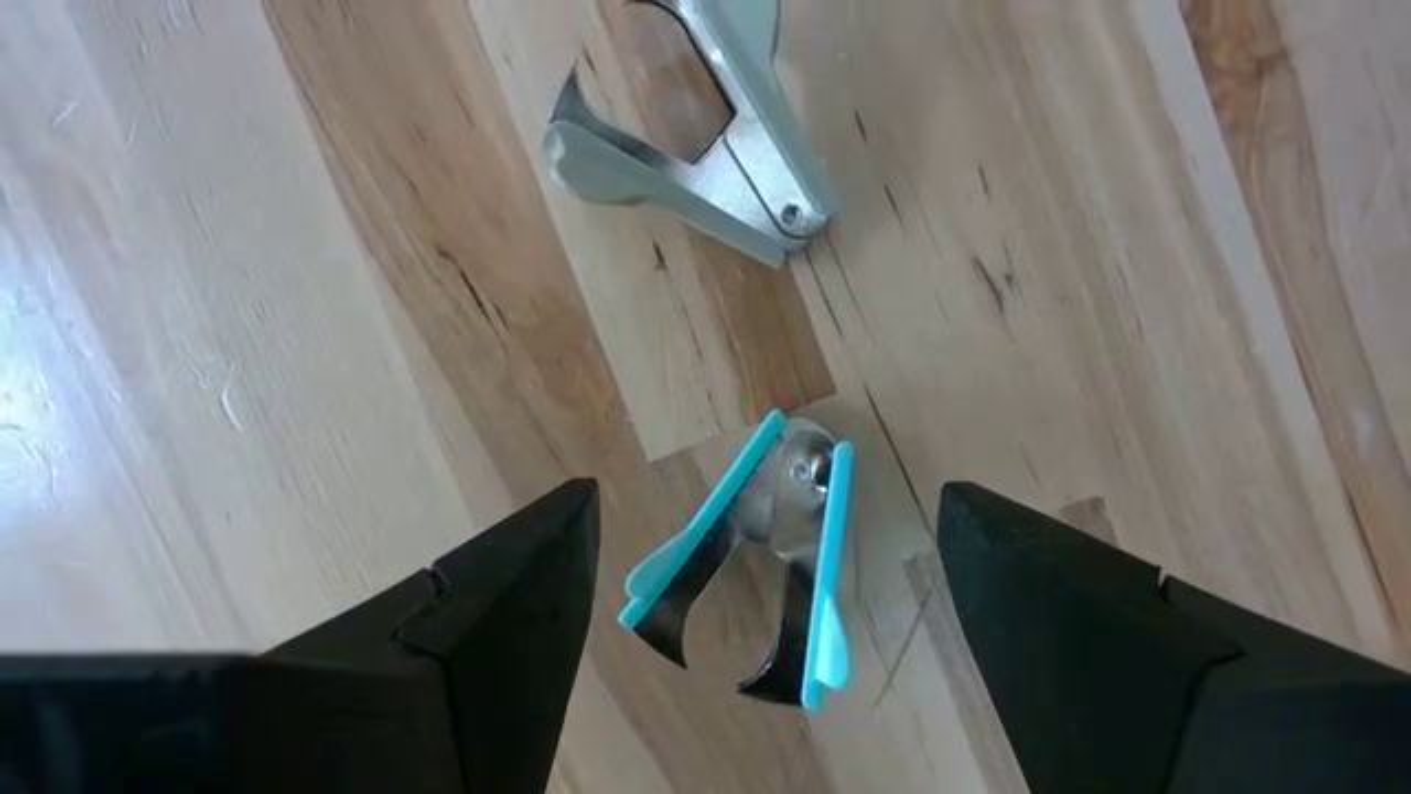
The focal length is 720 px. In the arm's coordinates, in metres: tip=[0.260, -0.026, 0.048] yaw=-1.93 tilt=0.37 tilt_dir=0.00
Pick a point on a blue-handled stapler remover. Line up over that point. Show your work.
Blue-handled stapler remover: at (777, 503)
Going straight down, the gripper lands at: (785, 499)
Gap right in the picture ≈ -0.002 m
Gap up in the picture ≈ -0.001 m
Picture right, in the arm's axes = (cos(yaw), sin(yaw)) = (cos(-1.93), sin(-1.93)) = (-0.352, -0.936)
Picture up, in the arm's axes = (-sin(yaw), cos(yaw)) = (0.936, -0.352)
Move = gap right * picture right + gap up * picture up = -0.002 * (-0.352, -0.936) + (-0.001) * (0.936, -0.352) = (0.000, 0.002) m
Target = tip + move = (0.260, -0.026) + (0.000, 0.002) = (0.260, -0.024) m
Length of the move = sqrt(0.000^2 + 0.002^2) = 0.002 m
Lined up before moving (within 0.02 m)? 0.002 < 0.02, so yes
